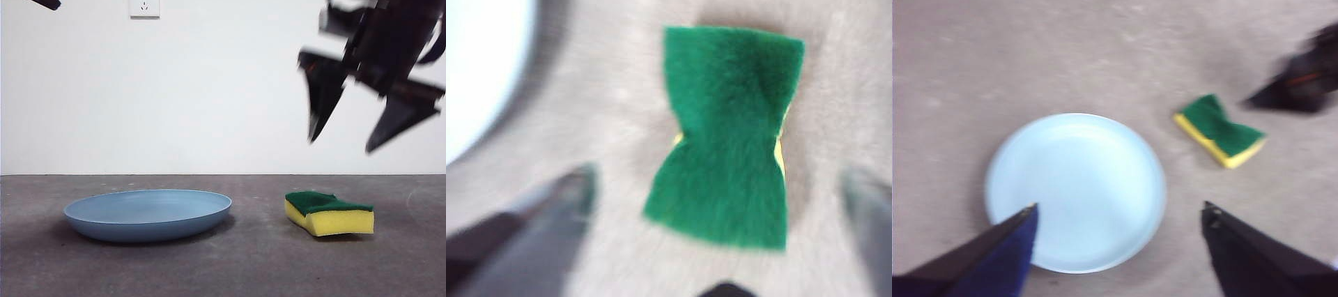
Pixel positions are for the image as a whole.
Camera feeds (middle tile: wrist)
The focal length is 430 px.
Distance between end-effector fingertips and the sponge at (727, 132)? Answer: Distance is 0.07 m.
